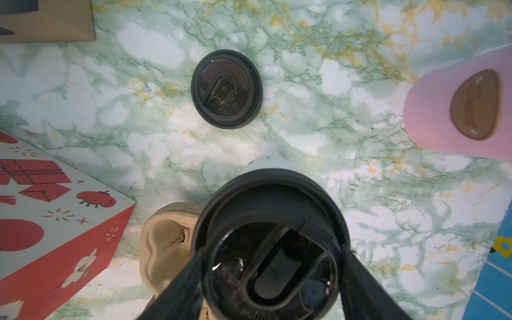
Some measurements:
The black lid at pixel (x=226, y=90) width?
0.083 m
